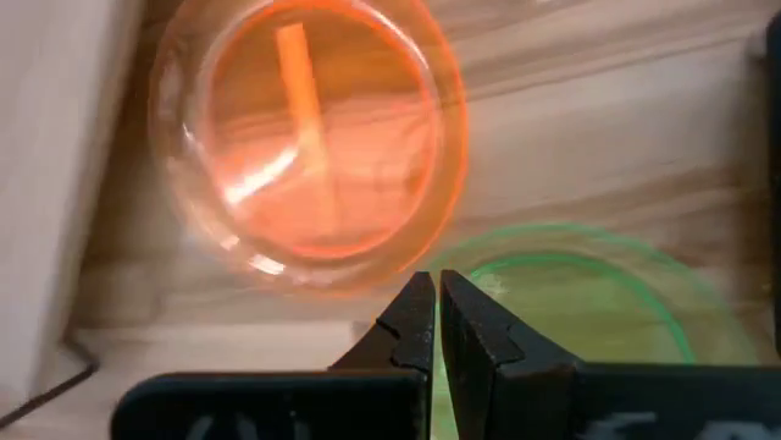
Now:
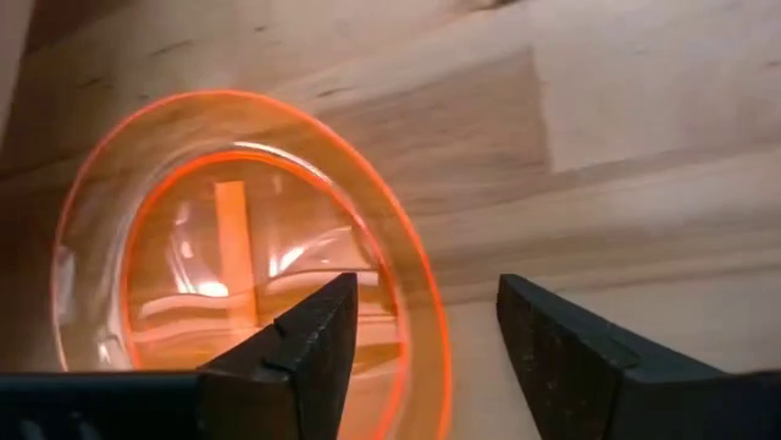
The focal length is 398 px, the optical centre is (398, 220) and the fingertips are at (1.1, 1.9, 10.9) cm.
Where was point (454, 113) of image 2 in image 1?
out of view
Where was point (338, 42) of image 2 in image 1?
out of view
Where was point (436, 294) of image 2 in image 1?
[462, 95]
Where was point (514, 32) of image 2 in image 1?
out of view
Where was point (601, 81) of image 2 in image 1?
out of view
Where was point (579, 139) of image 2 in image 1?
out of view
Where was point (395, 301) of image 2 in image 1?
[434, 103]
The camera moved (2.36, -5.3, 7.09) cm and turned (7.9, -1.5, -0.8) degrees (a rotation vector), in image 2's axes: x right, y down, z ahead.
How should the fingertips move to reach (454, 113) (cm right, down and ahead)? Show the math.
In image 1: out of view, so can't triangulate
Depth by eye: about 10.8 cm
Right of the camera = (x - centre x) * depth / focal length = (454 - 398) * 10.8 / 398 = 1.5 cm
Down from the camera = (y - centre y) * depth / focal length = (113 - 220) * 10.8 / 398 = -2.9 cm
Offset = (right, down, depth) - fingertips = (1.5, -2.9, 10.8) - (1.1, 1.9, 10.9) = (0.4, -4.8, -0.1) cm
Between the fingers? no
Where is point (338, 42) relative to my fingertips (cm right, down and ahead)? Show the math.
In image 1: out of view, so can't triangulate
Depth by eye: about 11.7 cm
Right of the camera = (x - centre x) * depth / focal length = (338 - 398) * 11.7 / 398 = -1.8 cm
Down from the camera = (y - centre y) * depth / focal length = (42 - 220) * 11.7 / 398 = -5.2 cm
Offset = (right, down, depth) - fingertips = (-1.8, -5.2, 11.7) - (1.1, 1.9, 10.9) = (-2.9, -7.1, 0.8) cm
Between the fingers? no
